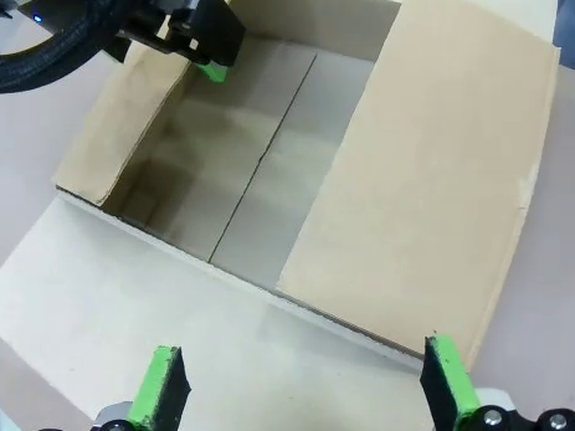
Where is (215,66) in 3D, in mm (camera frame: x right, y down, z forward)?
(-48, -100, 288)

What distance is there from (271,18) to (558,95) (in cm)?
29.6

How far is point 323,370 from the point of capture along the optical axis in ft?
0.834

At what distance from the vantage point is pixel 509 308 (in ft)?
1.079

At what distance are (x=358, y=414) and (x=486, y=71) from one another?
9.13 inches

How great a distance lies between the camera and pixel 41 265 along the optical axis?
318mm

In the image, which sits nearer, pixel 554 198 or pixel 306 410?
pixel 306 410

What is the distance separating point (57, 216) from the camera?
0.344 metres

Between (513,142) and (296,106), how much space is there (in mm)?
228

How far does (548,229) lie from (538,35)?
0.161 meters

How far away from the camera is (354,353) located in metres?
0.256

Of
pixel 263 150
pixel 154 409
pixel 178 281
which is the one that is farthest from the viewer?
pixel 263 150

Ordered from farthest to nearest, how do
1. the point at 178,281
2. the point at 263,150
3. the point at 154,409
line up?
the point at 263,150, the point at 178,281, the point at 154,409

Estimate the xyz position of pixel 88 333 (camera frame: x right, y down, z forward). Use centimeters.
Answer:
(-13.8, 8.1, 28.3)

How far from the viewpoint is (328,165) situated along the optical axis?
1.329 feet

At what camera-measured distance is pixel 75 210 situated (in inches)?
13.51

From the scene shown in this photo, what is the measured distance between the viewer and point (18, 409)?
0.415m

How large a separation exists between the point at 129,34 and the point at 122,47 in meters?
0.036

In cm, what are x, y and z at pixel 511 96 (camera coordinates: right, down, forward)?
(14.9, -8.0, 26.6)

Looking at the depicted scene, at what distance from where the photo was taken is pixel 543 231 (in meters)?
0.339

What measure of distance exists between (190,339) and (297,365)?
71 millimetres

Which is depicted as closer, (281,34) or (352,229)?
(352,229)
